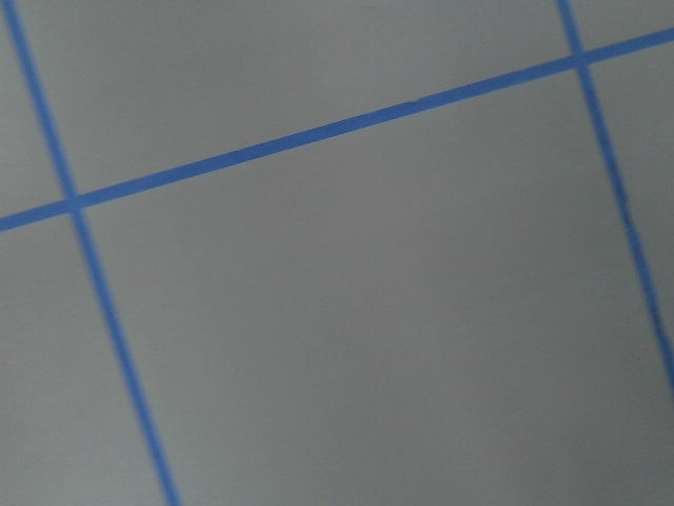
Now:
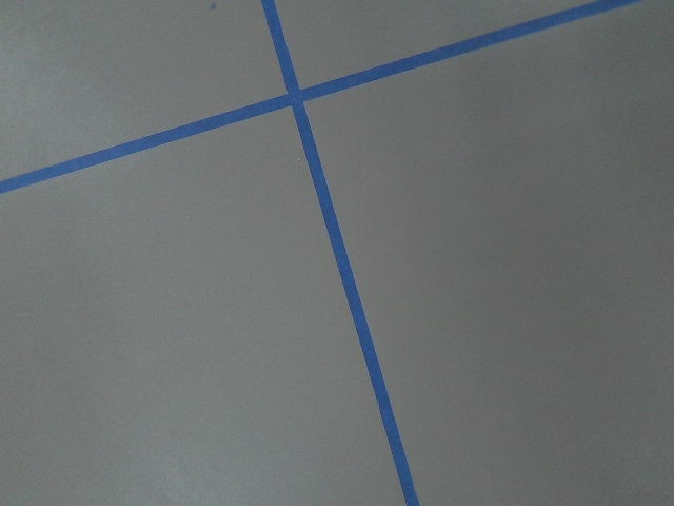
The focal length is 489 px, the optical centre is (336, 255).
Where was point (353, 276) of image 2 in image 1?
[145, 391]
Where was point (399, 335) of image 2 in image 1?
[195, 452]
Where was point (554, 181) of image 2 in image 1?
[355, 291]
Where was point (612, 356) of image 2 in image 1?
[412, 468]
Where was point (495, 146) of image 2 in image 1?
[294, 254]
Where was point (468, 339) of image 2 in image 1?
[266, 455]
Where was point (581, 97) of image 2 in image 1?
[383, 204]
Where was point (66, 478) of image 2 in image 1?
out of view
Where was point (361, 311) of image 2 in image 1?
[155, 428]
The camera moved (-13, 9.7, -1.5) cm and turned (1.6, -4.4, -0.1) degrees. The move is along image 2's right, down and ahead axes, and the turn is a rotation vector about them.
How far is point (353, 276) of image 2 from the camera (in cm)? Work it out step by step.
In image 1: (145, 391)
Lens distortion: small
Without the rotation = (145, 391) rotated by (-1.6, 4.4, 0.1) degrees = (186, 402)
Parallax in x = 186 - 353 = -167 px
Pixels from centre = 186 - 336 = -150 px
Depth = (focal length × move right - pixels from centre × move ahead) / parallax = (489 × (-13) - (-150) × (-1.5)) / (-167) = (-6357 - 225) / (-167) = -6582 / (-167) = 39.4 cm
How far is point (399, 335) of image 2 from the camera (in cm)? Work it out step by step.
In image 1: (195, 452)
Lens distortion: small
Without the rotation = (195, 452) rotated by (-1.6, 4.4, 0.1) degrees = (233, 464)
Parallax in x = 233 - 399 = -166 px
Pixels from centre = 233 - 336 = -103 px
Depth = (focal length × move right - pixels from centre × move ahead) / parallax = (489 × (-13) - (-103) × (-1.5)) / (-166) = (-6357 - 154.5) / (-166) = -6511.5 / (-166) = 39.2 cm
